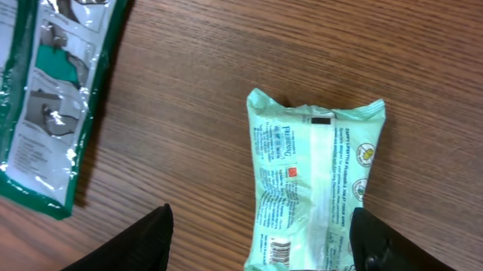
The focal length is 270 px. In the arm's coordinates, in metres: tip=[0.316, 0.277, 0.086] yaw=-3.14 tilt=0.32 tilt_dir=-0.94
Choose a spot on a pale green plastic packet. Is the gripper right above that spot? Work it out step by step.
Pale green plastic packet: pixel (314, 142)
Where the gripper would land: (281, 165)
Error right in the image: about 0.018 m
Error up in the image: about 0.015 m
Image right, in the arm's axes = (cos(yaw), sin(yaw)) = (cos(-3.14), sin(-3.14)) = (-1.000, -0.002)
Image up, in the arm's axes = (-sin(yaw), cos(yaw)) = (0.002, -1.000)
Move = error right * image right + error up * image up = 0.018 * (-1.000, -0.002) + 0.015 * (0.002, -1.000) = (-0.018, -0.015) m
Target = tip + move = (0.316, 0.277) + (-0.018, -0.015) = (0.298, 0.262) m
Distance to move = sqrt((-0.018)^2 + (-0.015)^2) = 0.023 m
Lined up (within 0.02 m)? 0.023 >= 0.02, so no
